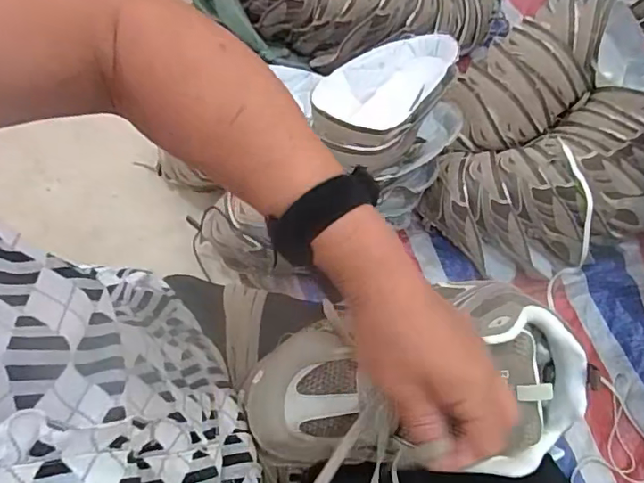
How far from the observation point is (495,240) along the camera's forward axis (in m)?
0.797

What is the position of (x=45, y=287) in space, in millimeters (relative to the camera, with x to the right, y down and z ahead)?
(-127, 23, 260)

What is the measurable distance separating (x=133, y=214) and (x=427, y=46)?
0.570m

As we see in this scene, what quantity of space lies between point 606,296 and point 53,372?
0.817 m

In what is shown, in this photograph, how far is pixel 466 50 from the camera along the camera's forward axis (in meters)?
1.019

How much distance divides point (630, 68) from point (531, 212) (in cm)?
41.5

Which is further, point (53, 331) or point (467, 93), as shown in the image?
point (467, 93)

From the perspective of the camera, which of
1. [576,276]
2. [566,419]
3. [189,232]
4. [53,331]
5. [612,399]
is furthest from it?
[189,232]

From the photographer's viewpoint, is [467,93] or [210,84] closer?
[210,84]

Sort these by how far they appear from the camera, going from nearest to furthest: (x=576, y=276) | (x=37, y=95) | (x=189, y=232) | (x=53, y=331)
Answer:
(x=53, y=331) < (x=37, y=95) < (x=576, y=276) < (x=189, y=232)

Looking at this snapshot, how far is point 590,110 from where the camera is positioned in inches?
32.09

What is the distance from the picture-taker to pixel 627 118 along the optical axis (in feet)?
2.550

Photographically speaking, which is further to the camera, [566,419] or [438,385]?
[566,419]

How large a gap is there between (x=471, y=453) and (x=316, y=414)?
11.9cm

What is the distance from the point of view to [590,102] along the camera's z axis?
0.823 meters

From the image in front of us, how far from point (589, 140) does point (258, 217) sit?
52.9 centimetres

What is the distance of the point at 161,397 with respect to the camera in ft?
0.978

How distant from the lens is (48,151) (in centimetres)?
100.0

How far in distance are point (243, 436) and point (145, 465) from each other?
94 mm

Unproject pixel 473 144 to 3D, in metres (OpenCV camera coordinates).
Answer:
(0.254, -0.161, 0.828)

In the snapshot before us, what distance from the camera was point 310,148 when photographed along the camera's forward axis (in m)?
0.281

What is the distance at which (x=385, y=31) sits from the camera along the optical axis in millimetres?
893

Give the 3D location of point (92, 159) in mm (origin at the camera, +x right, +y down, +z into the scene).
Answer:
(-407, -146, 1009)
